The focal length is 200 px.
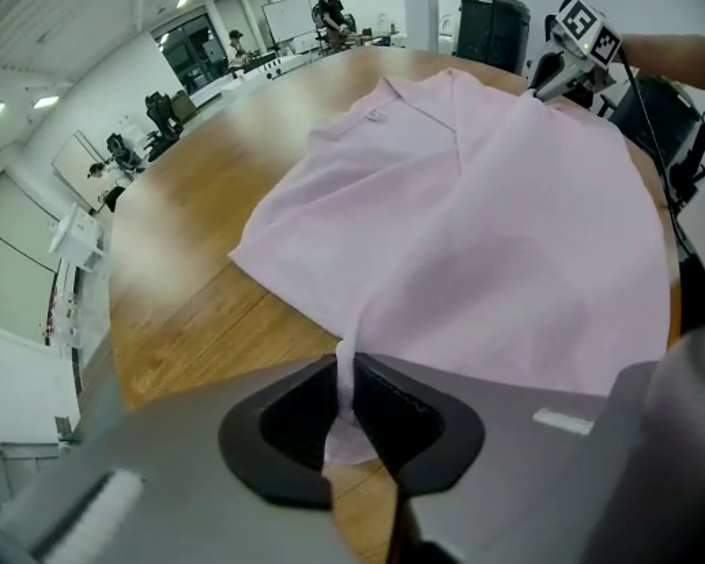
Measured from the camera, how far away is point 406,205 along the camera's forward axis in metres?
0.158

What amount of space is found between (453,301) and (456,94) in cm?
35.9

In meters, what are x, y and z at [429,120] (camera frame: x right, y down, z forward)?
(0.111, -0.219, 0.225)

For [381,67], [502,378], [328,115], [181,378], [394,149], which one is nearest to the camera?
[502,378]

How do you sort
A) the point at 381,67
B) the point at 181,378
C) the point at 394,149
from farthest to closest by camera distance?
the point at 381,67, the point at 394,149, the point at 181,378

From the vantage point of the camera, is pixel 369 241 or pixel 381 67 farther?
pixel 381 67

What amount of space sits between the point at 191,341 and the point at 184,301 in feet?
0.153

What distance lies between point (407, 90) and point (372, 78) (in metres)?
0.143

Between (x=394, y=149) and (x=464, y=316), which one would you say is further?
(x=394, y=149)

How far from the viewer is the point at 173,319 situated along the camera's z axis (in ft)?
0.579

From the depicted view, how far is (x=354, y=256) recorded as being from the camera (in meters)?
0.161

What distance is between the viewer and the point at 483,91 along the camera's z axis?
0.241m

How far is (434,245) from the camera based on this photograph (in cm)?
14.1

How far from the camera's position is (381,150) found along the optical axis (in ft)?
0.657

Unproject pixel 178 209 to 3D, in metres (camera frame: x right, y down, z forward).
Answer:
(-0.268, -0.106, 0.243)

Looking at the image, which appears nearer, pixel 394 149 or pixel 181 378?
pixel 181 378

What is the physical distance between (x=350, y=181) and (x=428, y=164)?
0.085m

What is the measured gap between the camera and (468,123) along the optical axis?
0.207m

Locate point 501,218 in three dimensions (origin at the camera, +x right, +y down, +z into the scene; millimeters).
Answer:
(121, -48, 141)

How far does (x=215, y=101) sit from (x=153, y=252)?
635.3cm

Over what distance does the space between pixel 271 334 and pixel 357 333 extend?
2.92 inches

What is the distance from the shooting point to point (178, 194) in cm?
26.0

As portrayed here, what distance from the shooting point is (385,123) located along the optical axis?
0.741 ft
